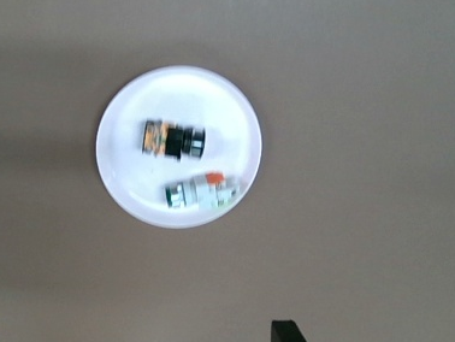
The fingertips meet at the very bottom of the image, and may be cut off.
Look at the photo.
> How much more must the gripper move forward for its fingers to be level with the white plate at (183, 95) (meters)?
I'd say 0.360 meters.
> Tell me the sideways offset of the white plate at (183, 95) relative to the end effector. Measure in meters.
Around 0.035 meters right.
